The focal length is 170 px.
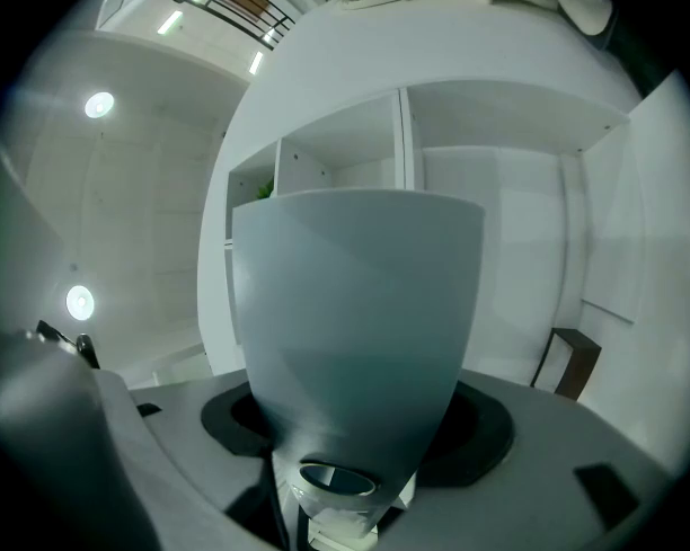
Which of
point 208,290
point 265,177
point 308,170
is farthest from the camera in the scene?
point 208,290

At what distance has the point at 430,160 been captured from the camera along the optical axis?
0.393 m

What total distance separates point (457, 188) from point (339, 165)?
0.365 meters

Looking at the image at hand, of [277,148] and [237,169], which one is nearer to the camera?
[277,148]

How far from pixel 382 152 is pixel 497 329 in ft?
1.915

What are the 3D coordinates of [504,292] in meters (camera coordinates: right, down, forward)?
(0.405, 0.041, 0.334)

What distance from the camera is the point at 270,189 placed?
0.488 m

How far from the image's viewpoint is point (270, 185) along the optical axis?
1.621 feet

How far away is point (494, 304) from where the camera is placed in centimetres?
34.8

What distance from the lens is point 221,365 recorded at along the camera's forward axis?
1420mm

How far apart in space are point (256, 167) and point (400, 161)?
0.512 m

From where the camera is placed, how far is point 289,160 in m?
0.390

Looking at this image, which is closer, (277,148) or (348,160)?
(277,148)

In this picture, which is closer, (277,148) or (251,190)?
(277,148)

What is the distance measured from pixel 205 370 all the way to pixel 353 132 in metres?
4.214

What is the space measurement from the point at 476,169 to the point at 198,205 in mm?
3963

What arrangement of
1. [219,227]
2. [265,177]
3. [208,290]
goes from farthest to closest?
1. [208,290]
2. [219,227]
3. [265,177]

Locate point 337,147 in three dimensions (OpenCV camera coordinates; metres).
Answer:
(-0.022, -0.355, 0.407)

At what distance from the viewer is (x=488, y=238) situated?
346mm

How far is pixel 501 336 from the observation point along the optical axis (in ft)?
1.117

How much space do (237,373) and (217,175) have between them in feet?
5.508

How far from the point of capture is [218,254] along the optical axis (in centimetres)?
110.4

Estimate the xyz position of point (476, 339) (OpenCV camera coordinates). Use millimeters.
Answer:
(355, 174, 373)
